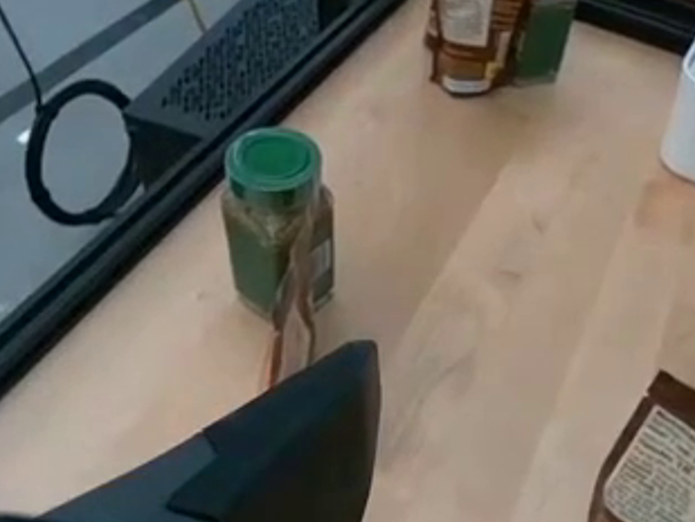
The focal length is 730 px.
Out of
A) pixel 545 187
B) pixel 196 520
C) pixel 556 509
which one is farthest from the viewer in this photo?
pixel 545 187

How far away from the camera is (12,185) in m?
1.685

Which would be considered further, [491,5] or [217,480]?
[491,5]

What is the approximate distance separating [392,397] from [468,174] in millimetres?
185

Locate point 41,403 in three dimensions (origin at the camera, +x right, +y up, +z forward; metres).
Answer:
(-0.147, -0.071, 0.394)

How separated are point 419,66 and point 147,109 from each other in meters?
0.492

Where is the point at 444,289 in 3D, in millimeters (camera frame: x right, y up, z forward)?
(60, -17, 440)

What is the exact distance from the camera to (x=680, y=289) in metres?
0.438

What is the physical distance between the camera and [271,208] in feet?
1.153

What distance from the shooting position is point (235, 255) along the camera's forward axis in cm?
40.1

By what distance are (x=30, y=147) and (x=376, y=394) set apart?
4.601 ft

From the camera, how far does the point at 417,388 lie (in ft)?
1.299

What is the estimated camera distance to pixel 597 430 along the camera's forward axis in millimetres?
375

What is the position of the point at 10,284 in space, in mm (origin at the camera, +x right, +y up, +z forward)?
(-621, -45, 1514)

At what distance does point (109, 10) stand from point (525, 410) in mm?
2068

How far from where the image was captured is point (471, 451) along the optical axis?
0.371 m

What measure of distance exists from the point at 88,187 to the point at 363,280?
1336 mm

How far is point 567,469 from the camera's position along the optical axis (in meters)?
0.362

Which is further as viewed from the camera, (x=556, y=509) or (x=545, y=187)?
(x=545, y=187)

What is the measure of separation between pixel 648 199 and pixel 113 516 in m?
0.491

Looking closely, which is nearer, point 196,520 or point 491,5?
point 196,520

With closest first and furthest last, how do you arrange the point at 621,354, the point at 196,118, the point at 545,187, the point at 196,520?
1. the point at 196,520
2. the point at 621,354
3. the point at 545,187
4. the point at 196,118

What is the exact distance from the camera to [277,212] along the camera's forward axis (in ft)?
1.162
